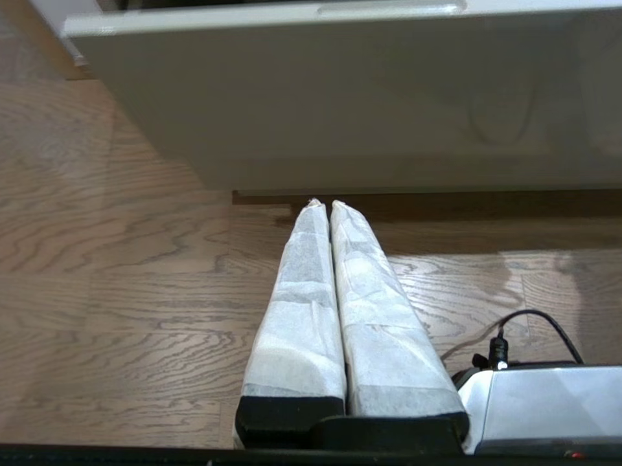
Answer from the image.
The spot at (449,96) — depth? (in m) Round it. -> 0.56 m
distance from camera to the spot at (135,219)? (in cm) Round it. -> 95 cm
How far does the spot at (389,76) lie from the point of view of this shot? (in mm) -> 526 mm
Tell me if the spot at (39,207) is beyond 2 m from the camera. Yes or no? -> no
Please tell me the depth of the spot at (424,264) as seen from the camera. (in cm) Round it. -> 91 cm
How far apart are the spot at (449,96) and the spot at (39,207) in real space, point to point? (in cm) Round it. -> 91 cm
